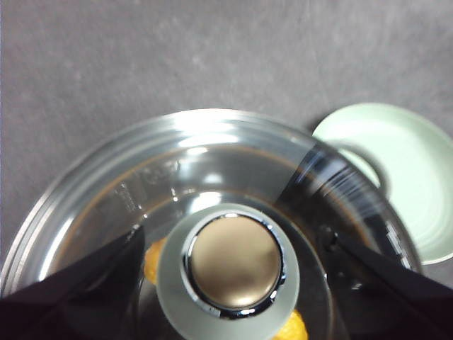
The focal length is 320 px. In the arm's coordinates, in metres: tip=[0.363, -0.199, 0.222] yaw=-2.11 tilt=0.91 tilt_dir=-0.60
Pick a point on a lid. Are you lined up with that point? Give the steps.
Lid: at (167, 176)
Spot straight below the gripper: (229, 246)
Error right in the image ≈ -0.043 m
Error up in the image ≈ 0.077 m
Image right, in the arm's axes = (cos(yaw), sin(yaw)) = (cos(-2.11), sin(-2.11)) = (-0.513, -0.858)
Image up, in the arm's axes = (-sin(yaw), cos(yaw)) = (0.858, -0.513)
Move = error right × image right + error up × image up = -0.043 × (-0.513, -0.858) + 0.077 × (0.858, -0.513) = (0.088, -0.003) m
Target = tip + move = (0.363, -0.199) + (0.088, -0.003) = (0.451, -0.202) m
Distance to move = √(0.088² + (-0.003)²) = 0.088 m
Lined up (within 0.02 m)? 0.088 ≥ 0.02, so no
